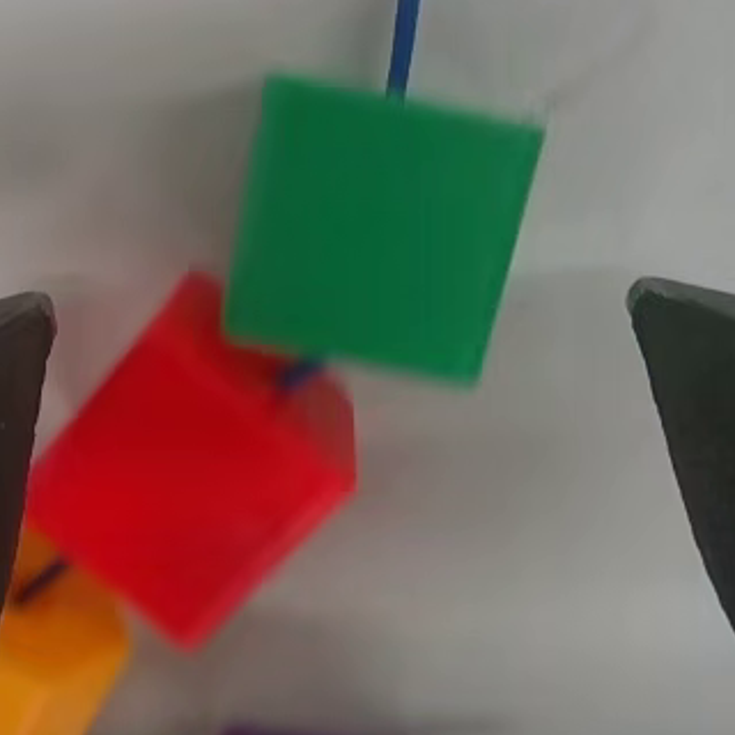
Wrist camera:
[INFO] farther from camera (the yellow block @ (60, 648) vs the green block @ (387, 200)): yellow block
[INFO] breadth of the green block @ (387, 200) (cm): 2.9
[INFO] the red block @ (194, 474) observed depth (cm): 10.7
